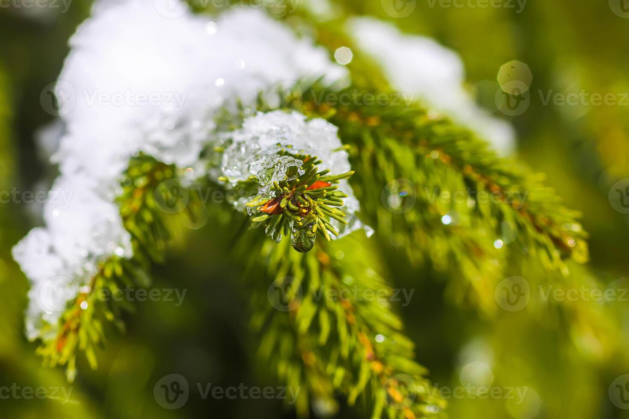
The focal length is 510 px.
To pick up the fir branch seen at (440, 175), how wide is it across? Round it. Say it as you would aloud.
Four centimetres.

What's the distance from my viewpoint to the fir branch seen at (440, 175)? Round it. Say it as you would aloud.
Fifteen centimetres.

